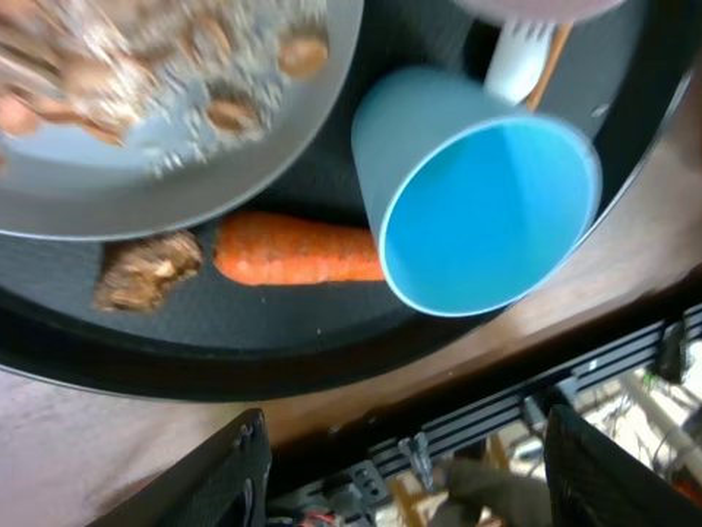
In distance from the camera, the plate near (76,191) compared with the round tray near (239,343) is closer.
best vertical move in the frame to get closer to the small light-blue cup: up
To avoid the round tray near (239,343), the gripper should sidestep right.
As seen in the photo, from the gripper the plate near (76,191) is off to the left.
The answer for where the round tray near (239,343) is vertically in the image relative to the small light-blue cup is down.
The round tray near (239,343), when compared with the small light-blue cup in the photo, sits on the left.
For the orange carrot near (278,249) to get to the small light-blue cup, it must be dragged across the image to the right.
